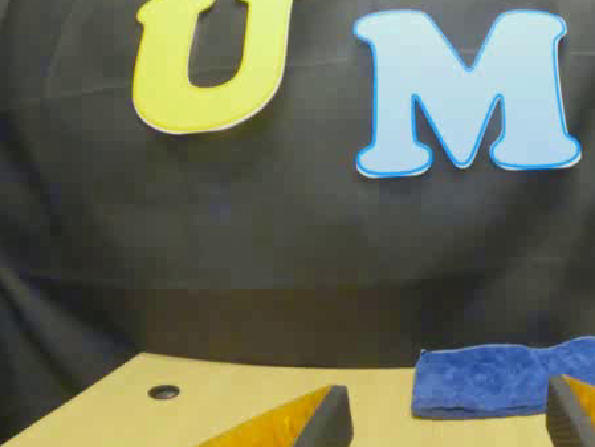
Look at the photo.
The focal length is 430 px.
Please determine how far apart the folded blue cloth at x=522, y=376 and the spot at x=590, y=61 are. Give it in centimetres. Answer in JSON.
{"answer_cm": 62.3}
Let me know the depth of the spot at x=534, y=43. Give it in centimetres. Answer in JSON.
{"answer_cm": 57.2}
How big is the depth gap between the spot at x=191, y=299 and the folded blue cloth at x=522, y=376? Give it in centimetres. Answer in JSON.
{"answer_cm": 21.4}
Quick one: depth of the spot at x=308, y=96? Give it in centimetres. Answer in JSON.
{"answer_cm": 68.5}
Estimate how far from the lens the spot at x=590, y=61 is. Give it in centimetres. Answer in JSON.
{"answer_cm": 54.9}
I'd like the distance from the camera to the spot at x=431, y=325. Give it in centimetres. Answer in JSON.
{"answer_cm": 66.8}
